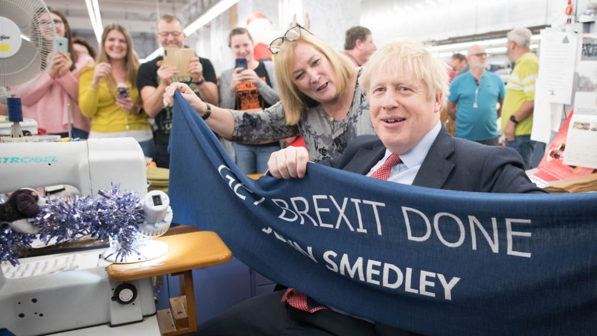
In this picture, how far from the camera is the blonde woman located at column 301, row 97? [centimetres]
About 181.8 cm.

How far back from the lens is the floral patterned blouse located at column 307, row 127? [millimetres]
The depth is 1839 mm.

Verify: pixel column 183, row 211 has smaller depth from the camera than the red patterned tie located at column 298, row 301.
no

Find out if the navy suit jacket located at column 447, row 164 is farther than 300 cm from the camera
no

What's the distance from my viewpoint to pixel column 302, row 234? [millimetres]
Estimated at 1336 mm.

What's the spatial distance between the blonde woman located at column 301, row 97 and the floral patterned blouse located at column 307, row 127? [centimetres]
Looks like 9.6 cm.

